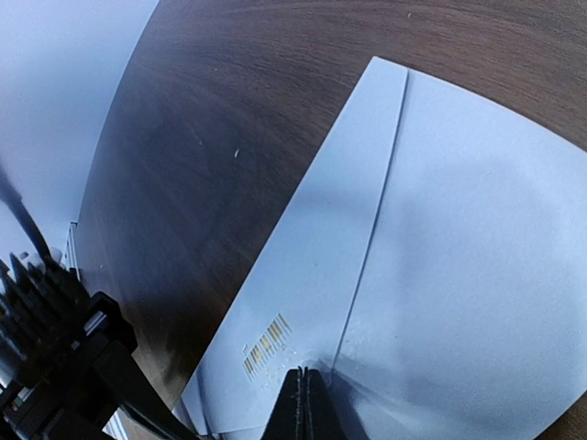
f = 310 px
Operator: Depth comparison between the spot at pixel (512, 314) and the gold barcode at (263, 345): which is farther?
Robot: gold barcode at (263, 345)
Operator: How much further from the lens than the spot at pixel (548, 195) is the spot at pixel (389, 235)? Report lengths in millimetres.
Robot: 28
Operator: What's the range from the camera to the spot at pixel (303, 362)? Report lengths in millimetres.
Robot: 101
